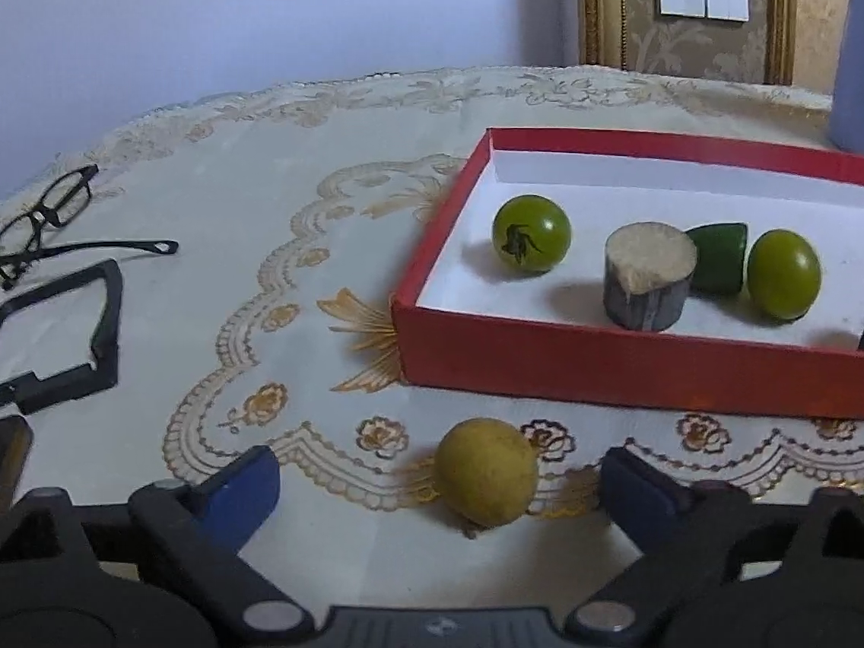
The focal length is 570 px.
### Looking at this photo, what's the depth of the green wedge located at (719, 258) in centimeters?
The camera is 21.0 centimetres from the green wedge located at (719, 258).

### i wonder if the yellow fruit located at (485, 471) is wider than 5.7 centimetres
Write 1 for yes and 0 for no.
0

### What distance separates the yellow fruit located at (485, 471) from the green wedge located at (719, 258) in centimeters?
Just about 13.8 centimetres.

